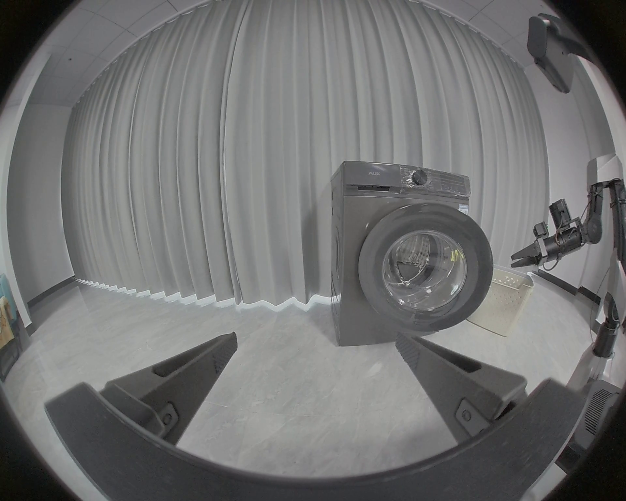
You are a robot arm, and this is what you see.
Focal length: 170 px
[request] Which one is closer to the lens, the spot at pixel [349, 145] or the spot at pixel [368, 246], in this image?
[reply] spot at pixel [368, 246]
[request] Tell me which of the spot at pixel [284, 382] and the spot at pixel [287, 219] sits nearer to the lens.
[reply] spot at pixel [284, 382]
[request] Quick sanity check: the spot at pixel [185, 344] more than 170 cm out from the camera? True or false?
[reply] false
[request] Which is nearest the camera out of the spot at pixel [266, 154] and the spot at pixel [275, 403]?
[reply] spot at pixel [275, 403]
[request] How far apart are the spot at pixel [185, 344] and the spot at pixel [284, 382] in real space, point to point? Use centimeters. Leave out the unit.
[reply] 61.8
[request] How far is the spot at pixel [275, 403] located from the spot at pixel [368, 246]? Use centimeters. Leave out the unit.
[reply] 70.1
